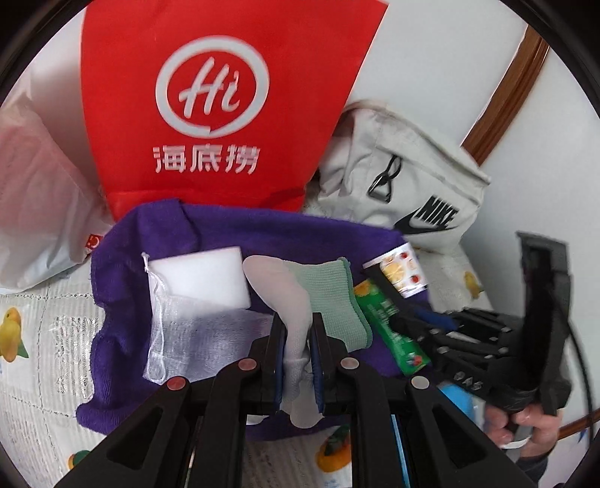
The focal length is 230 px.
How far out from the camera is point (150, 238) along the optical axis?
0.609 feet

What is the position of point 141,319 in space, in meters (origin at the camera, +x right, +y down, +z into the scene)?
(-0.130, 0.049, 0.158)

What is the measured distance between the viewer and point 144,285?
0.569 ft

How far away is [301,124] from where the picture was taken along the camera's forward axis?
17.0 cm

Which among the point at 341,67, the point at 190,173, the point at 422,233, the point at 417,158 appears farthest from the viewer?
the point at 422,233

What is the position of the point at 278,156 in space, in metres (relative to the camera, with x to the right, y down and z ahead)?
(-0.016, -0.095, 0.195)

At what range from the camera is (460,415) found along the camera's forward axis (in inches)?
1.70

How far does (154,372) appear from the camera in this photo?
0.141 metres

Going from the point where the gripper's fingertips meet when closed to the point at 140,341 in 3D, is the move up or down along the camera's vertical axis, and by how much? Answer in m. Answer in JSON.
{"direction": "down", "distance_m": 0.032}

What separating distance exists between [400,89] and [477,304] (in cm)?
42.2

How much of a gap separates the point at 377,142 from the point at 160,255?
0.891ft

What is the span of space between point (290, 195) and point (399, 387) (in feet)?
0.702

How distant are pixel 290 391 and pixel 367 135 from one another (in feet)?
0.895

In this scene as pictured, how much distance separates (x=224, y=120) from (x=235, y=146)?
2.8cm

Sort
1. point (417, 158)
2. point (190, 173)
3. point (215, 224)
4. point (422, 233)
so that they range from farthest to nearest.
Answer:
1. point (422, 233)
2. point (417, 158)
3. point (215, 224)
4. point (190, 173)

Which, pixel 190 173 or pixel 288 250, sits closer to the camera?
pixel 190 173

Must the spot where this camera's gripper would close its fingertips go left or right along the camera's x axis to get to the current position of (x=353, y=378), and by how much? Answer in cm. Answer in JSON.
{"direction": "right", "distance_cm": 1.9}

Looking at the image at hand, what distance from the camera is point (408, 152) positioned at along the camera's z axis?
9.52 inches

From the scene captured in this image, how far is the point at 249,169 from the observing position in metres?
0.198

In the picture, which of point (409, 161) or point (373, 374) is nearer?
point (373, 374)

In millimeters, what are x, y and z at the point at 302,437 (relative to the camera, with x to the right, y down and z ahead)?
(5, 154, 159)

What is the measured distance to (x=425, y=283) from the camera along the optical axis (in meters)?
0.248

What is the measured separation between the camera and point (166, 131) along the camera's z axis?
0.463 feet

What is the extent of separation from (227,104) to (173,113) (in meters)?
0.043

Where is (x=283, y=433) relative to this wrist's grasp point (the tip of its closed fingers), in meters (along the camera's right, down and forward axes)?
(-0.009, 0.089, 0.001)

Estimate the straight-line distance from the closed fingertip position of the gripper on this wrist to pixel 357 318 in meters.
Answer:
0.050

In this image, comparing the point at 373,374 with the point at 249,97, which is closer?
the point at 373,374
